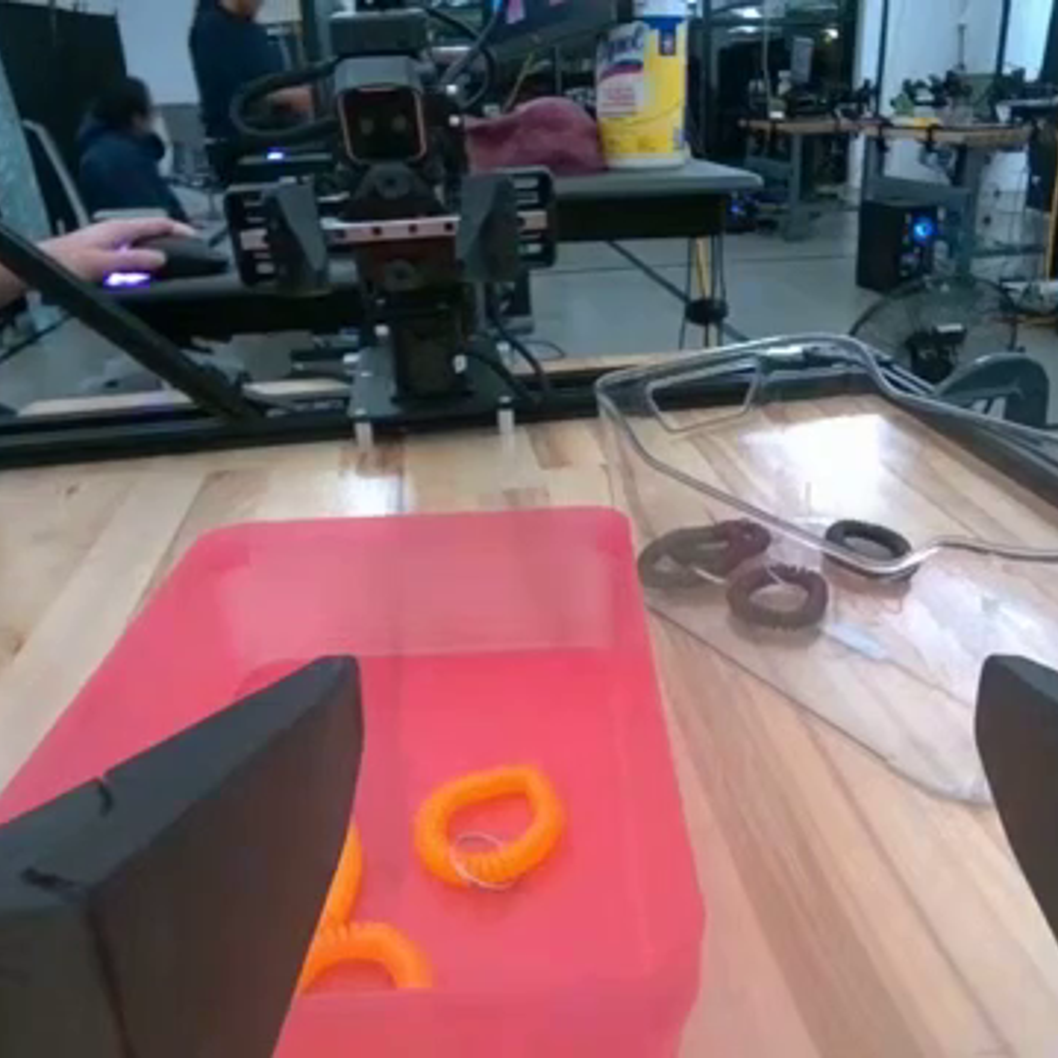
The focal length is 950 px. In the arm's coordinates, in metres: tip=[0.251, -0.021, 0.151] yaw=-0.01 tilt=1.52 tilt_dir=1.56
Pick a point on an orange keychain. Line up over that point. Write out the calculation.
Orange keychain: pixel (495, 868)
Spot straight below the gripper: below the image
Error right in the image ~ -0.046 m
Error up in the image ~ 0.153 m
Image right, in the arm's axes = (cos(yaw), sin(yaw)) = (cos(-0.01), sin(-0.01)) = (1.000, -0.010)
Image up, in the arm's axes = (-sin(yaw), cos(yaw)) = (0.010, 1.000)
Move = error right * image right + error up * image up = -0.046 * (1.000, -0.010) + 0.153 * (0.010, 1.000) = (-0.044, 0.153) m
Target = tip + move = (0.251, -0.021) + (-0.044, 0.153) = (0.207, 0.132) m
Length of the move = sqrt((-0.044)**2 + 0.153**2) = 0.159 m
Lined up before the move (within 0.02 m)? 0.159 >= 0.02, so no
